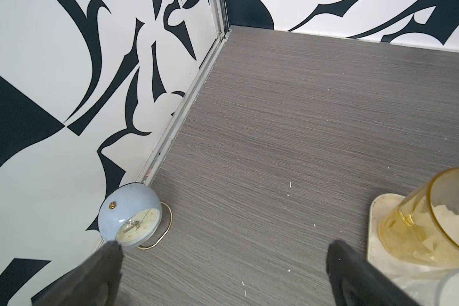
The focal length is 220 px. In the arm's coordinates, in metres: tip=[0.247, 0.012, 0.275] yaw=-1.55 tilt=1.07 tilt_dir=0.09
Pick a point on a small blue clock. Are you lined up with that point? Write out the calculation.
Small blue clock: pixel (130, 219)
Where the gripper would land if it went straight down: (244, 279)
Offset right in the image ≈ -0.148 m
Offset up in the image ≈ 0.064 m
Image right, in the arm's axes = (cos(yaw), sin(yaw)) = (cos(-1.55), sin(-1.55)) = (0.021, -1.000)
Image up, in the arm's axes = (-sin(yaw), cos(yaw)) = (1.000, 0.021)
Move = offset right * image right + offset up * image up = -0.148 * (0.021, -1.000) + 0.064 * (1.000, 0.021) = (0.061, 0.149) m
Target = tip + move = (0.247, 0.012) + (0.061, 0.149) = (0.308, 0.161) m
Length of the move = sqrt(0.061^2 + 0.149^2) = 0.161 m
Lined up (within 0.02 m)? 0.161 >= 0.02, so no
